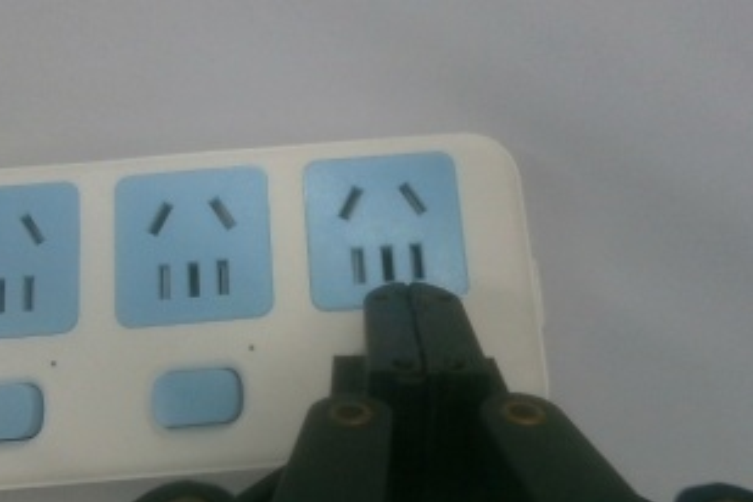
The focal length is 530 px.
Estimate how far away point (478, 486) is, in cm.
7.4
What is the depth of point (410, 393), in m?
0.076
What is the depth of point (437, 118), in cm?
15.1
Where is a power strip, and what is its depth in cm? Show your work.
Location: (103, 308)
Edge pixels: (173, 158), (198, 471)
Size in the image = √((198 - 173)² + (471 - 158)²) = 314 px
Actual size ≈ 6.8 cm
Depth = focal length · actual size / size in the image = 530 · 6.8 / 314 = 11.5 cm
